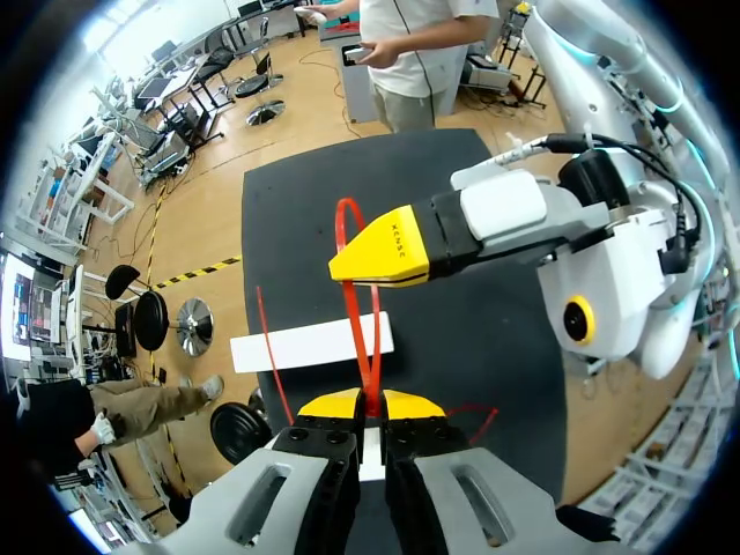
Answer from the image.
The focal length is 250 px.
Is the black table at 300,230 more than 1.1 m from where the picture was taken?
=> No
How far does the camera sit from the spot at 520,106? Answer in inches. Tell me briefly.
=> The z-distance from the camera to the spot at 520,106 is 64 in.
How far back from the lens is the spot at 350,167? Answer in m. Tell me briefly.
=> The range from the camera to the spot at 350,167 is 0.56 m.
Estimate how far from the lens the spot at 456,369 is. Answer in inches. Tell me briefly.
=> Along the camera's viewing axis, the spot at 456,369 is 18 in out.
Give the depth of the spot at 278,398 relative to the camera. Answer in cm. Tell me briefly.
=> The distance from the camera to the spot at 278,398 is 45 cm.
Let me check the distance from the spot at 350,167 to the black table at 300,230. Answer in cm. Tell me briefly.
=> distance from the spot at 350,167 to the black table at 300,230 is roughly 21 cm
